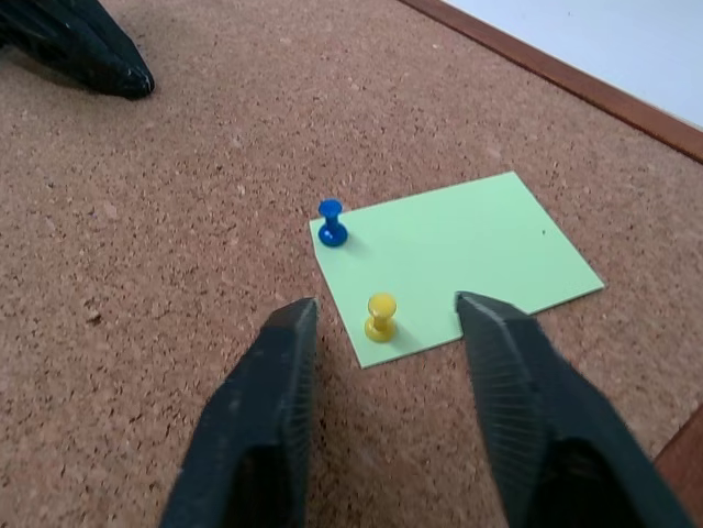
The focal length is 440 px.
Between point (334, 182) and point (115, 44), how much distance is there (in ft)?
0.357

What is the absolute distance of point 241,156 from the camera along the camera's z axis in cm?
15.6

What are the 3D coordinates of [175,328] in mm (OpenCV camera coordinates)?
(-44, 16, 111)

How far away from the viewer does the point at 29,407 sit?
9.7cm

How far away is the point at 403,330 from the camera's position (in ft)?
0.373

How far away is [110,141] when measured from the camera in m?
0.158

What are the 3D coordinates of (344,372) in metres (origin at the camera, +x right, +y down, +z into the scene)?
(0.000, 0.026, 0.106)

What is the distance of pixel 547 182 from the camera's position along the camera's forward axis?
15.5 centimetres

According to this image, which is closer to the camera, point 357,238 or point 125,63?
point 357,238

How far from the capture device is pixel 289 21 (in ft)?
0.744

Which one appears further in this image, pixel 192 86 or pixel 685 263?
pixel 192 86

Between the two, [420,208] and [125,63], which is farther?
[125,63]

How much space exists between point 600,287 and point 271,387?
0.106m

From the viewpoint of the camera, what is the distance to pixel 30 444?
92 millimetres

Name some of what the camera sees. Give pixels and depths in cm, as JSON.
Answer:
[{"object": "yellow pin", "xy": [380, 315], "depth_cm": 10.3}, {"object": "blue pin", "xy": [331, 223], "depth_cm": 12.5}, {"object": "green note", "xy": [455, 261], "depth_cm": 12.9}]

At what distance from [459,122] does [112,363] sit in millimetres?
150

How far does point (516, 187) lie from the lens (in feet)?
0.498

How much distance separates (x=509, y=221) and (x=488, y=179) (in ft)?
0.068
